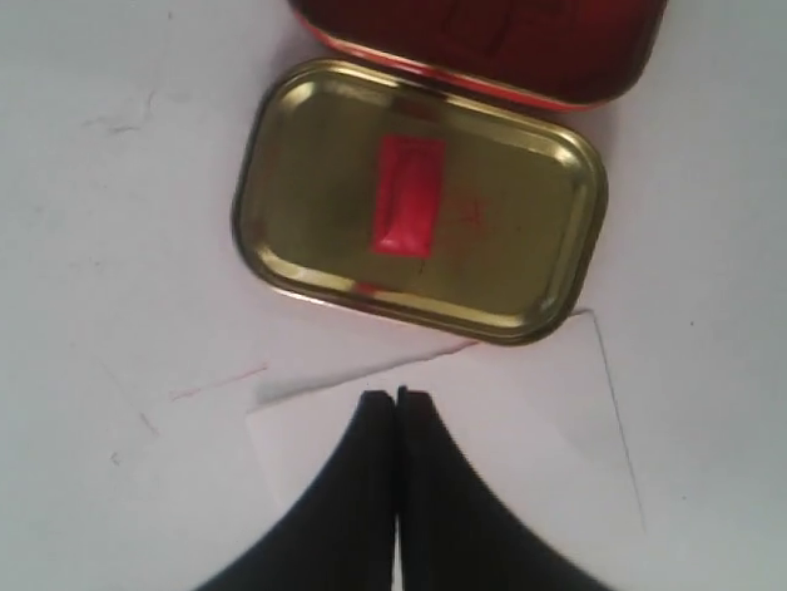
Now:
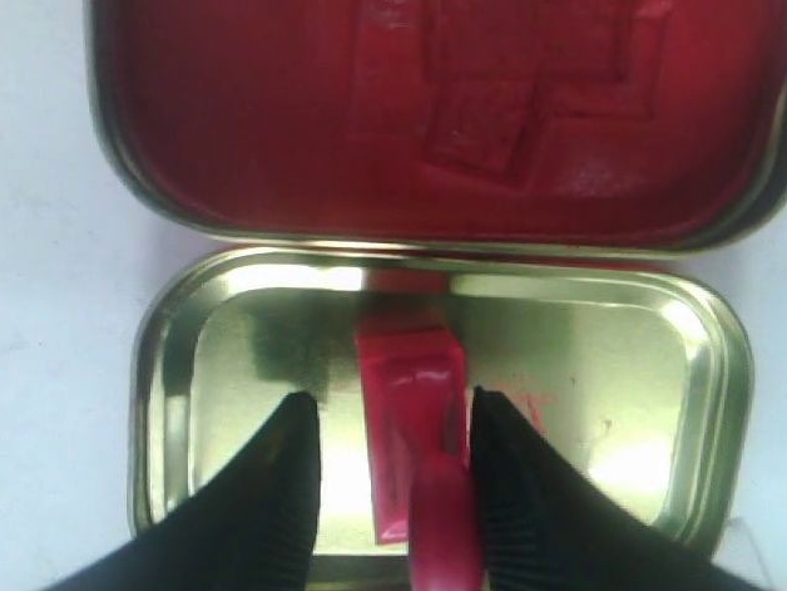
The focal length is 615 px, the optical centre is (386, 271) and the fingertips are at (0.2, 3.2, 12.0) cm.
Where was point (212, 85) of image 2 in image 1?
out of view
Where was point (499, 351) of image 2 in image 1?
[463, 167]
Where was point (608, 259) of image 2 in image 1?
[536, 100]
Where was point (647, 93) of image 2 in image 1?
[571, 16]
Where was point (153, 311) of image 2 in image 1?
[271, 91]
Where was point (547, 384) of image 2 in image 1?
[487, 194]
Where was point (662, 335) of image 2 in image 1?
[559, 174]
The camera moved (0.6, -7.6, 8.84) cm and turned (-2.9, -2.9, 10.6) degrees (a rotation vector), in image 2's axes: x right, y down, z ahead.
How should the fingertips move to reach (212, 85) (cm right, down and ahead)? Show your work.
Same point in image 1: out of view, so can't triangulate
Depth: about 12.1 cm
Right of the camera = (x - centre x) * depth / focal length = (212 - 386) * 12.1 / 615 = -3.4 cm
Down from the camera = (y - centre y) * depth / focal length = (85 - 271) * 12.1 / 615 = -3.7 cm
Offset = (right, down, depth) - fingertips = (-3.4, -3.7, 12.1) - (0.2, 3.2, 12.0) = (-3.6, -6.9, 0.1) cm
Would closing now pinch that exact spot? no
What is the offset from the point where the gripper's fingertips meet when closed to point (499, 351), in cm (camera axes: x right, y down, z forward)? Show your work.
Same point in image 1: (463, 167)
Lens distortion: small
Without the rotation = (463, 167) rotated by (2.9, 2.9, -10.6) degrees = (472, 118)
Parallax in y = 118 - 351 = -233 px
Pixels from centre = 118 - 271 = -153 px
Depth = (focal length * move down - pixels from centre * move ahead) / parallax = (615 * (-7.6) - (-153) * 8.84) / (-233) = (-4674 - (-1352.52)) / (-233) = -3321.48 / (-233) = 14.3 cm
Right of the camera = (x - centre x) * depth / focal length = (499 - 386) * 14.3 / 615 = 2.6 cm
Down from the camera = (y - centre y) * depth / focal length = (351 - 271) * 14.3 / 615 = 1.9 cm
Offset = (right, down, depth) - fingertips = (2.6, 1.9, 14.3) - (0.2, 3.2, 12.0) = (2.4, -1.3, 2.3) cm
Would closing now pinch that exact spot? no
